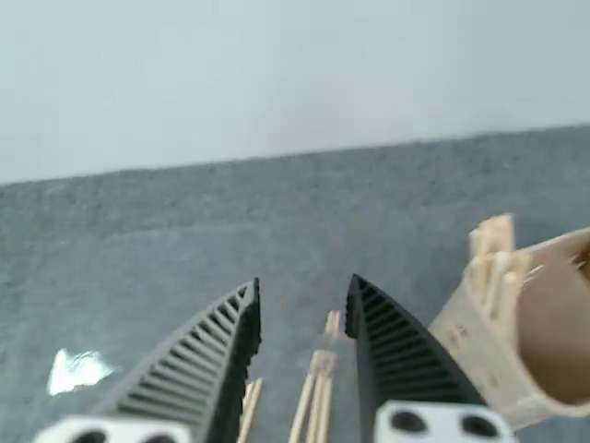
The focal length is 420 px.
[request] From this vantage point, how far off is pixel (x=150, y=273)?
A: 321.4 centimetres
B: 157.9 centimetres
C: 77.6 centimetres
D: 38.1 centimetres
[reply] D
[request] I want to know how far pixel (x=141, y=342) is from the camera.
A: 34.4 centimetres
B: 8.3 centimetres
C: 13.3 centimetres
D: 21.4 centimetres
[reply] A
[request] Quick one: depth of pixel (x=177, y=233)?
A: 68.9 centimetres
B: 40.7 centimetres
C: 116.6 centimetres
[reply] B
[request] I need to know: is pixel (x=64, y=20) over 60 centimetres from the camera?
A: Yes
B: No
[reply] B
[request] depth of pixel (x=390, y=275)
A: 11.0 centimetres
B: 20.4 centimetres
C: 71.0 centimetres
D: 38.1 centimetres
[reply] D
